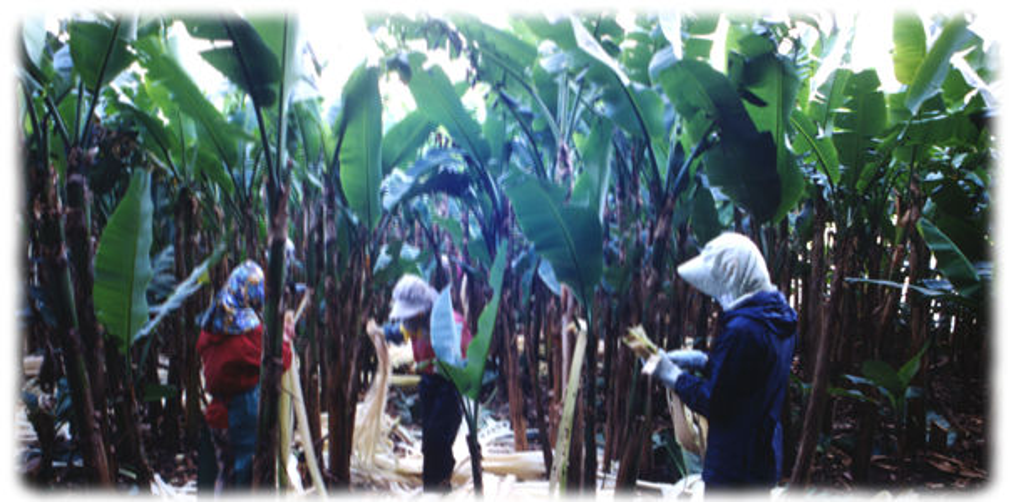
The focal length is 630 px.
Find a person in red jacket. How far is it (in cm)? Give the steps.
Position in the image: (235, 372)
Opposite edges: (230, 486), (240, 265)
Apparent size = sqrt((240 - 230)^2 + (486 - 265)^2) = 221 px
True size: about 106.0 cm
Depth = focal length * true size / apparent size = 630 * 106.0 / 221 = 302.2 cm
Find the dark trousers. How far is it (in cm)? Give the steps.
Position in the image: (439, 430)
Opposite edges: (437, 489), (439, 375)
Apparent size = sqrt((439 - 437)^2 + (489 - 375)^2) = 114 px
True size: about 68.2 cm
Depth = focal length * true size / apparent size = 630 * 68.2 / 114 = 376.9 cm
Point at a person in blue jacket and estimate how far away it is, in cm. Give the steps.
Position in the image: (737, 367)
Opposite edges: (730, 233), (740, 487)
Apparent size = sqrt((740 - 730)^2 + (487 - 233)^2) = 254 px
True size: about 107.2 cm
Depth = focal length * true size / apparent size = 630 * 107.2 / 254 = 265.9 cm
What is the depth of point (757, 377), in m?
2.587
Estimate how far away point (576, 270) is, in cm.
285.0
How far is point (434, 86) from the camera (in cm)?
341.8
